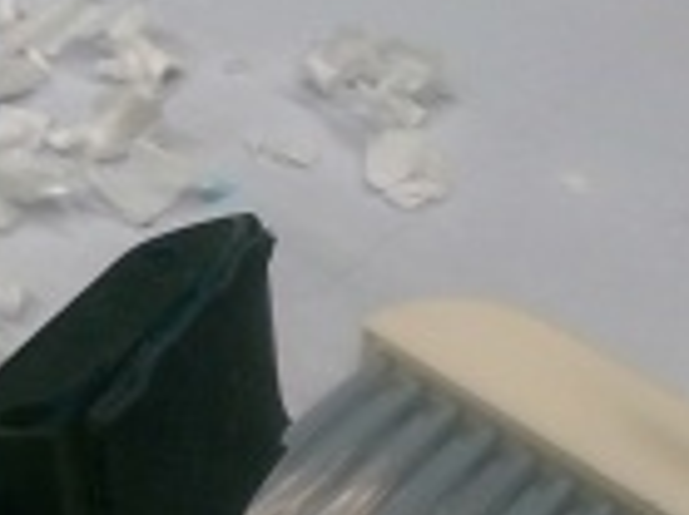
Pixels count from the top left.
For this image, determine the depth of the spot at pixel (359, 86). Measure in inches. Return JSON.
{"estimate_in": 13.9}
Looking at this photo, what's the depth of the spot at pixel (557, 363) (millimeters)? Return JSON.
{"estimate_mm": 238}
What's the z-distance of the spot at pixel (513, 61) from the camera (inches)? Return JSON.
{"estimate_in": 15.0}
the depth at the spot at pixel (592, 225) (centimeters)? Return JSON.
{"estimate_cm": 30.8}
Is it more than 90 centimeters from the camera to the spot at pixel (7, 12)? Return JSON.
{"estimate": false}
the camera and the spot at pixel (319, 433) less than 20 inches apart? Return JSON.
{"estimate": true}
